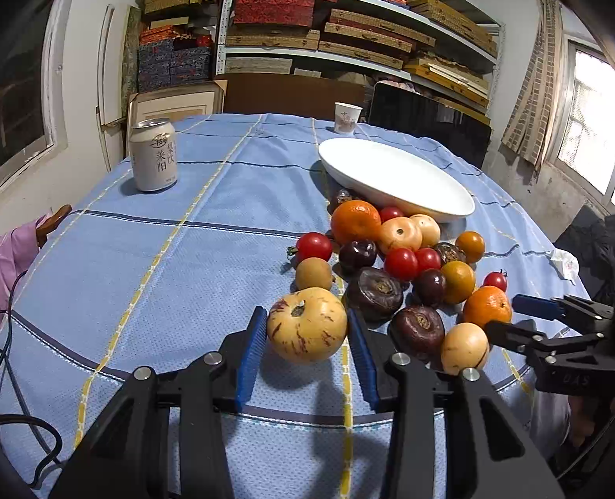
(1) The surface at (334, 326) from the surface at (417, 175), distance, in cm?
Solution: 39.5cm
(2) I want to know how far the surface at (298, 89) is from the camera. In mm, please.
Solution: 1171mm
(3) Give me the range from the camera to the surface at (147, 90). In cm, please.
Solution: 105.6cm
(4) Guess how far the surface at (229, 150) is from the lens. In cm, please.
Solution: 38.6cm
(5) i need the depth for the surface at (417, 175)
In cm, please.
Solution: 40.1cm
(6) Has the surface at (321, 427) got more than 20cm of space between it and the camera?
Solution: nope
